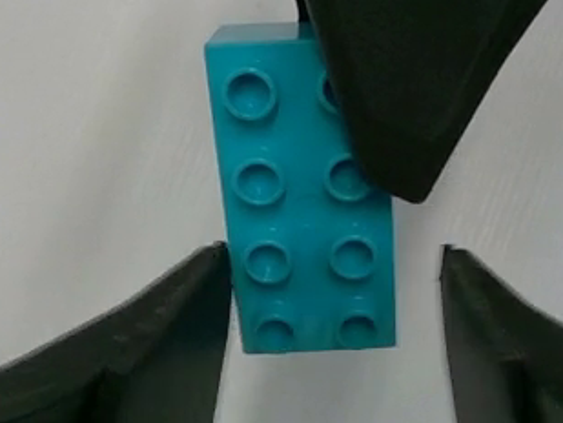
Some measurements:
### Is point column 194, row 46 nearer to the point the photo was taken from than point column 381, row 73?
nope

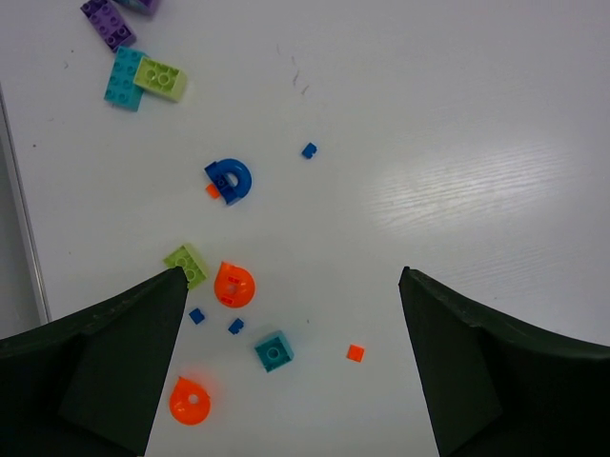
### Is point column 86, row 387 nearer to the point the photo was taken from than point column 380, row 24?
yep

